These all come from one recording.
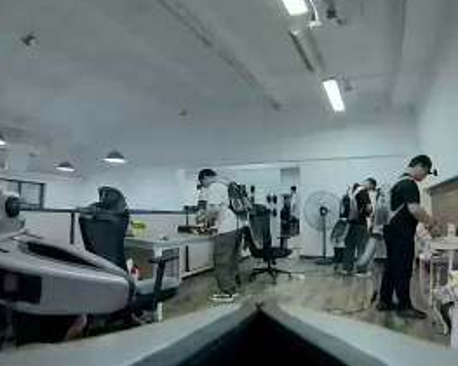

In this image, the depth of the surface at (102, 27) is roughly 3.00 m.
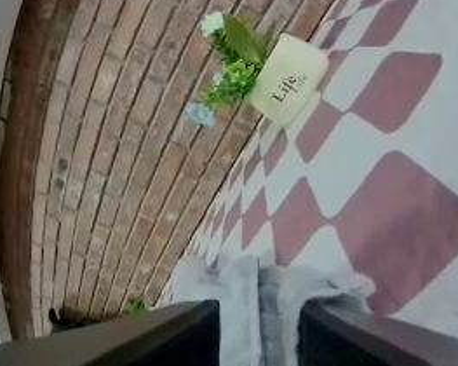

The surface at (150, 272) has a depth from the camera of 0.90 m.
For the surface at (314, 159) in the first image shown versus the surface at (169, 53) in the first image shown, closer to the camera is the surface at (169, 53) in the first image shown.
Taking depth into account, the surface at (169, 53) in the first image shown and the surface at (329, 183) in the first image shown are 3.72 m apart.
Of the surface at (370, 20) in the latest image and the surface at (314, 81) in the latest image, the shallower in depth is the surface at (370, 20) in the latest image.
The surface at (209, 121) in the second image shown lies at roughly 0.31 m from the camera.
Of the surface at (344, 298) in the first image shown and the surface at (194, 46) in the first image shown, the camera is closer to the surface at (344, 298) in the first image shown.
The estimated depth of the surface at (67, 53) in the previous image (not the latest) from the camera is 3.48 m.
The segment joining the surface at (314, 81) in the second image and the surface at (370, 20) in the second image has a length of 0.11 m.
